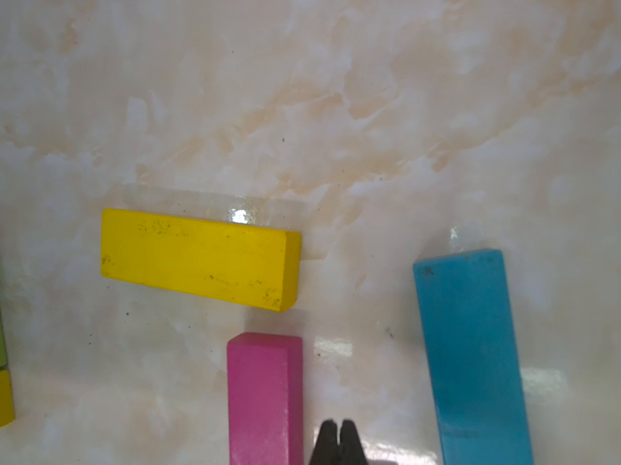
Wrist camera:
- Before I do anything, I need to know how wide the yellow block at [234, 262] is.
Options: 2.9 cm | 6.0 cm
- 2.9 cm
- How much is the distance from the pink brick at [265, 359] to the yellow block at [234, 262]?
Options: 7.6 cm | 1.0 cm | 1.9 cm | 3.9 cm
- 3.9 cm
